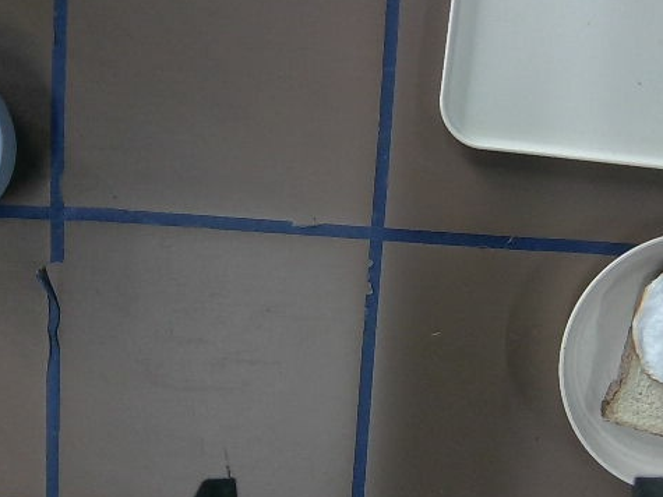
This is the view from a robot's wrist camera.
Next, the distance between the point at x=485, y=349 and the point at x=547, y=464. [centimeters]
~10.5 cm
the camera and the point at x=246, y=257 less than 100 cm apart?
yes
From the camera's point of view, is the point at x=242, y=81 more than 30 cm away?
yes
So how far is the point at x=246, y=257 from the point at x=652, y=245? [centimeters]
~29.8 cm
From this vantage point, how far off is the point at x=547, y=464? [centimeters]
~49.4 cm
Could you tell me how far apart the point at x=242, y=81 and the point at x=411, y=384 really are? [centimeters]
~26.1 cm
